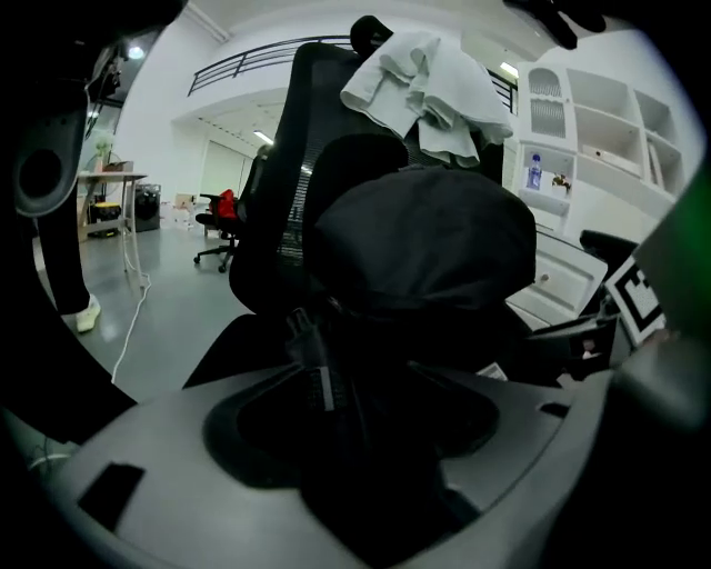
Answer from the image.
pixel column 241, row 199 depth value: 115.3 centimeters
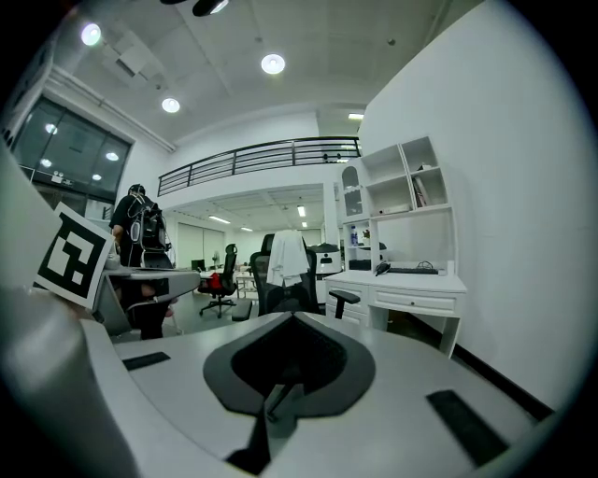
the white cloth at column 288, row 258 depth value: 102.3 centimeters
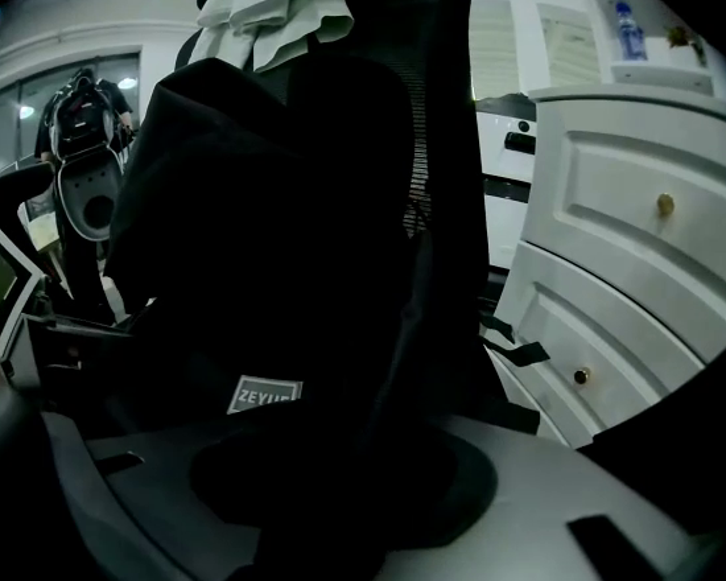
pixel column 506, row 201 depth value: 81.0 centimeters
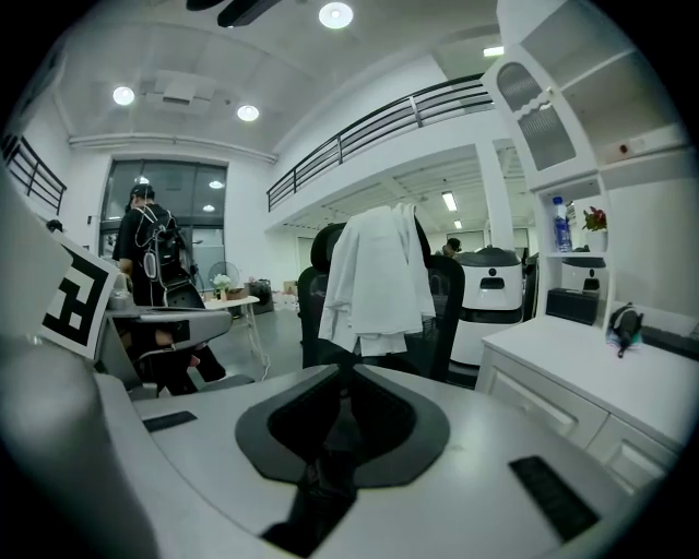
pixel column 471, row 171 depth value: 218.0 centimeters
